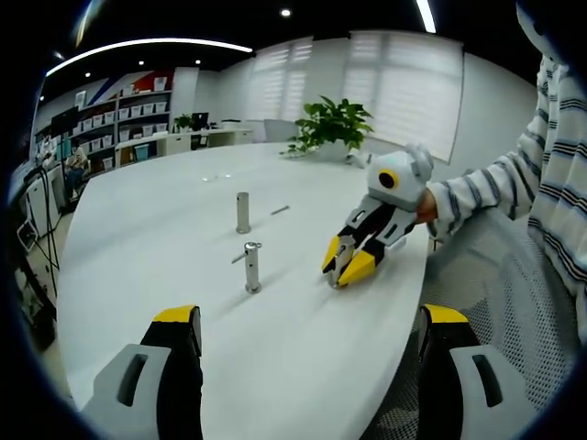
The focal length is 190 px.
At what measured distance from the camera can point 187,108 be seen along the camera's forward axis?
388.4cm

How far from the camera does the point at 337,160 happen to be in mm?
1034

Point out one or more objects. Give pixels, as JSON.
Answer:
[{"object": "striped sleeve", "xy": [514, 183]}]

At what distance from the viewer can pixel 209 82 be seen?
157.19 inches

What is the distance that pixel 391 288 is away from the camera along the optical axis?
0.788 feet

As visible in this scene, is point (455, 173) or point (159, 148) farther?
point (159, 148)

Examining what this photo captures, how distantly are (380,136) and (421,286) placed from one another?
2.516 meters

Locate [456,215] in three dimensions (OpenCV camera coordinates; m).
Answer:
(0.239, -0.014, 0.242)

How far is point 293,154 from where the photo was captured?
3.293 ft

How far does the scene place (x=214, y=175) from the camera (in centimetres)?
55.1

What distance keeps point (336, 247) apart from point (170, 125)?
18.468 feet

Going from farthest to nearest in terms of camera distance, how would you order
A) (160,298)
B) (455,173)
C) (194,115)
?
(194,115) → (455,173) → (160,298)

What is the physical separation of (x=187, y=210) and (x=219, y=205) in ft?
0.234

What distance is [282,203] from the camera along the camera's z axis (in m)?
0.431

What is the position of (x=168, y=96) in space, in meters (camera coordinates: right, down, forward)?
(-3.570, -3.309, 3.225)

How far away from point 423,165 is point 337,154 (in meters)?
0.871

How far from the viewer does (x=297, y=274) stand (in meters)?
0.245

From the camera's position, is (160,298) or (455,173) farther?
(455,173)
